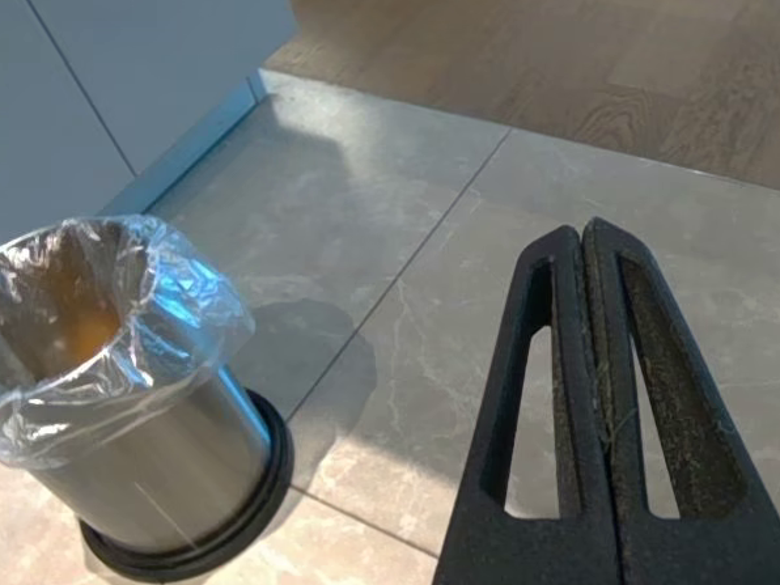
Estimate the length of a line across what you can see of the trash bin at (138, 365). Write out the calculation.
Physical size: about 22.8 cm
Opposite edges: (46, 486), (214, 268)
Apparent size = sqrt((214 - 46)^2 + (486 - 268)^2) = 275 px
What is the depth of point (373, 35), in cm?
137.8
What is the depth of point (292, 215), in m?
1.128
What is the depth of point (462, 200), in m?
1.107
